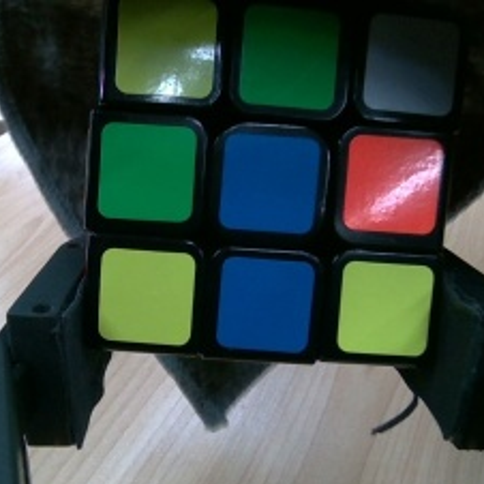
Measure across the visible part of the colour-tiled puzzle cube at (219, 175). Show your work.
True size ≈ 6.1 cm
Edge pixels: (90, 168), (443, 188)
Size in pixels = √((443 - 90)² + (188 - 168)²) = 354 px
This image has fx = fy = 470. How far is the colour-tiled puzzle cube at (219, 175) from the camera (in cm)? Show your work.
Depth = focal length · true size / size in pixels = 470 · 6.1 / 354 = 8.1 cm
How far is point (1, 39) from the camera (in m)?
0.11
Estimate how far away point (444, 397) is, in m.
0.08
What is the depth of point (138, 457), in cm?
17.5
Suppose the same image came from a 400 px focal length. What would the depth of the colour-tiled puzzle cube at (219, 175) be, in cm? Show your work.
Depth = focal length · true size / size in pixels = 400 · 6.1 / 354 = 6.9 cm
